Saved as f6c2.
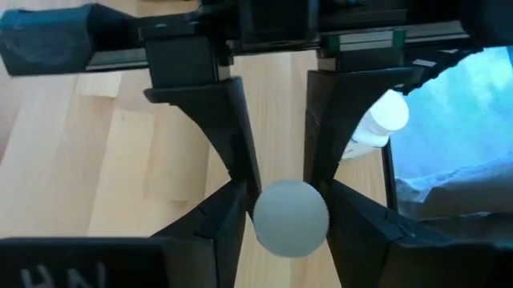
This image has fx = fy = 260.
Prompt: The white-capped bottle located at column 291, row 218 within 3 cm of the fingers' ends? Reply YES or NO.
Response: YES

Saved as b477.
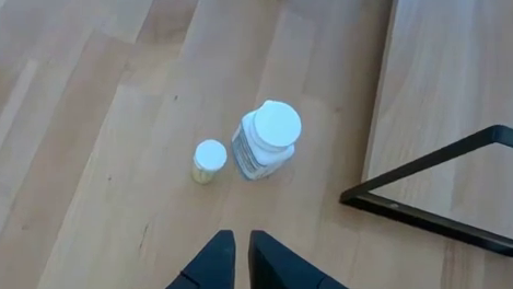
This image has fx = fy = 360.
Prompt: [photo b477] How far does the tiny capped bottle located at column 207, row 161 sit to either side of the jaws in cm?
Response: 1.1 cm left

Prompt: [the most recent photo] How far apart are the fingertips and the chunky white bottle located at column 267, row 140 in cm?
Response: 18.6 cm

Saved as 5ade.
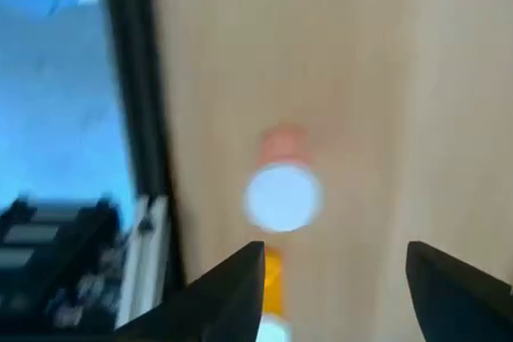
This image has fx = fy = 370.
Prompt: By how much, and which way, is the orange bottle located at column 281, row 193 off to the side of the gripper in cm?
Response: 2.0 cm left

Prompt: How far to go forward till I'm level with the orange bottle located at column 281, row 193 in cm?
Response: 2.6 cm

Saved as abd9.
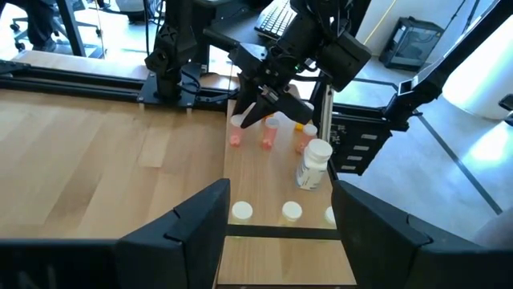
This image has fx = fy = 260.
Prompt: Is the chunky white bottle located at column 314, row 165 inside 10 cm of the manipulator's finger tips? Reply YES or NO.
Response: NO

